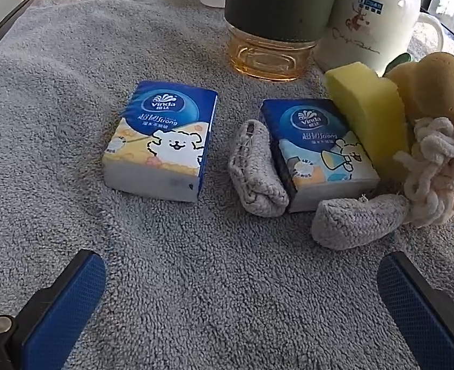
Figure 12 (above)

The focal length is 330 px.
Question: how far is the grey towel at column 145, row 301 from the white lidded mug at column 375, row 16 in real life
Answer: Around 25.8 centimetres.

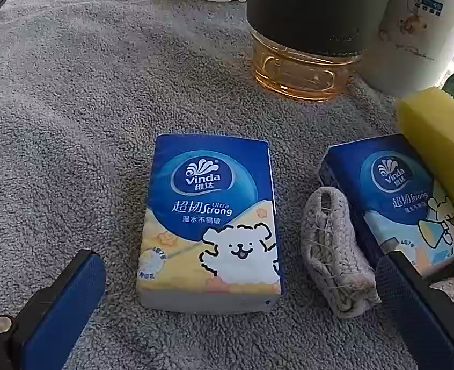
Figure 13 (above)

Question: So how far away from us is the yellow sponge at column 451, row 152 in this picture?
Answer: I'd estimate 12.4 centimetres.

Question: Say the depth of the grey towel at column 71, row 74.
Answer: Looks like 21.5 centimetres.

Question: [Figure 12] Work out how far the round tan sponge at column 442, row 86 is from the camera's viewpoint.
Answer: About 13.8 centimetres.

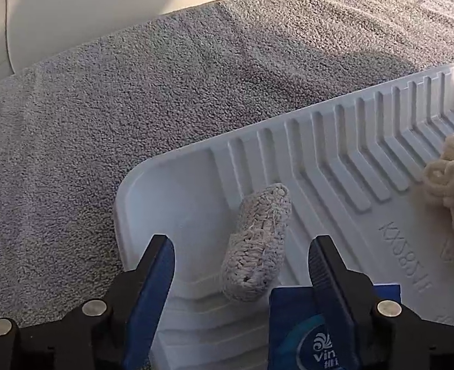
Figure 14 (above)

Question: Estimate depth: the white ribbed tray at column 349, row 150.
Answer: 18.4 centimetres from the camera.

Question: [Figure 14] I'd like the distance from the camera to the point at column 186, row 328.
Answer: The depth is 12.4 centimetres.

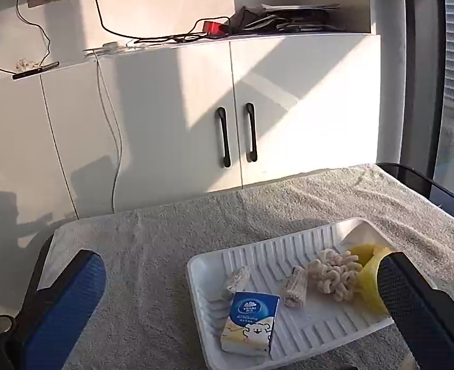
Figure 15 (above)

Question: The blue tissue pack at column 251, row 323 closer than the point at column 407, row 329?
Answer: no

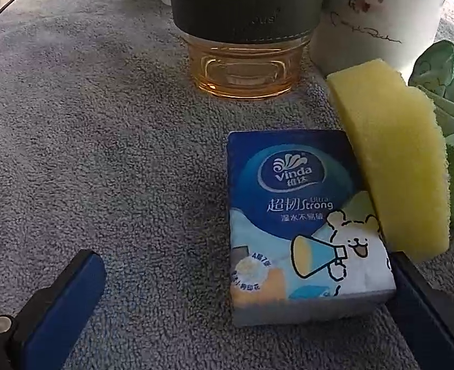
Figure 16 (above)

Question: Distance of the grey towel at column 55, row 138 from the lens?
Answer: The grey towel at column 55, row 138 sits about 17.2 centimetres away.

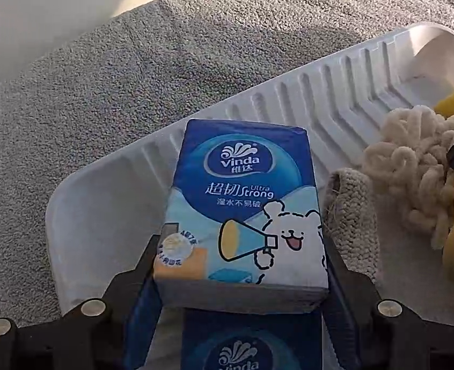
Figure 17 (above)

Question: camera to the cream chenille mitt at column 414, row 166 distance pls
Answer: Roughly 12.5 centimetres.

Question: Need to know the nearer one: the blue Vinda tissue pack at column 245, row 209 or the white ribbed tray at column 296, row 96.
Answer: The blue Vinda tissue pack is nearer.

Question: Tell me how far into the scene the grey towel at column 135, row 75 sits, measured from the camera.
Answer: It's roughly 23.9 centimetres from the lens.

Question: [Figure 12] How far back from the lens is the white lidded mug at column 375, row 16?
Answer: Looks like 22.3 centimetres.

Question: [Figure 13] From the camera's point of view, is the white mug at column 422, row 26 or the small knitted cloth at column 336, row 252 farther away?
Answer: The white mug, by depth.

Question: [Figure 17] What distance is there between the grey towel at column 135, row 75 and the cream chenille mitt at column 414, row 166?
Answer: I'd say 20.4 centimetres.

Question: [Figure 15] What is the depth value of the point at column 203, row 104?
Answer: I'd say 65.8 centimetres.

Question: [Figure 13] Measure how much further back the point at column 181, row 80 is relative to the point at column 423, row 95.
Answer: The gap is 7.2 centimetres.

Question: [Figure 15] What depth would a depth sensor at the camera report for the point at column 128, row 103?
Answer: Maybe 61.7 centimetres.

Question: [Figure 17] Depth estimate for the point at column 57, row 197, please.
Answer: I'd estimate 15.0 centimetres.

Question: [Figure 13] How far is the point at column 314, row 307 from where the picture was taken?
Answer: 13.1 centimetres or so.

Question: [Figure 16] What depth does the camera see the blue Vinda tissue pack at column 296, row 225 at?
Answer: The depth is 10.2 centimetres.

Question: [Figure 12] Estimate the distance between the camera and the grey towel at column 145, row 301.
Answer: Close to 14.0 centimetres.

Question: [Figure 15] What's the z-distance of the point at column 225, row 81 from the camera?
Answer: The point at column 225, row 81 sits about 64.9 centimetres away.

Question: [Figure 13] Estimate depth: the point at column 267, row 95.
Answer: 21.0 centimetres from the camera.

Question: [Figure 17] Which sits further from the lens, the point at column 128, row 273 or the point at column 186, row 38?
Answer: The point at column 186, row 38 sits farther back.

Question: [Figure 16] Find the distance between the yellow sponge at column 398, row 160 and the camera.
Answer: Estimated at 9.2 centimetres.

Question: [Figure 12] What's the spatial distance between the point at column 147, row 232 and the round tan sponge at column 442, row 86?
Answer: Roughly 17.1 centimetres.

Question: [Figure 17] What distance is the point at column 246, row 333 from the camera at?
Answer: Looks like 10.9 centimetres.

